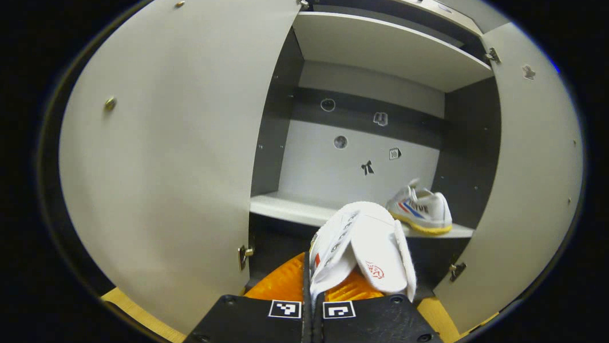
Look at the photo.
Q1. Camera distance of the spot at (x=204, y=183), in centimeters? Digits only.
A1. 16.4

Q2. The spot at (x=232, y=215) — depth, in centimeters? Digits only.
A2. 23.2

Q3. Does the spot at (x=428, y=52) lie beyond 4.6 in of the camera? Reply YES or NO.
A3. YES

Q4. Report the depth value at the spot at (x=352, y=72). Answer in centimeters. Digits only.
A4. 44.2

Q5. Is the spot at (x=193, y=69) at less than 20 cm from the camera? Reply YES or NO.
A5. YES

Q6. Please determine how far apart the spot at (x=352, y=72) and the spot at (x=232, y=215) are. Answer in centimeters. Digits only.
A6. 50.7

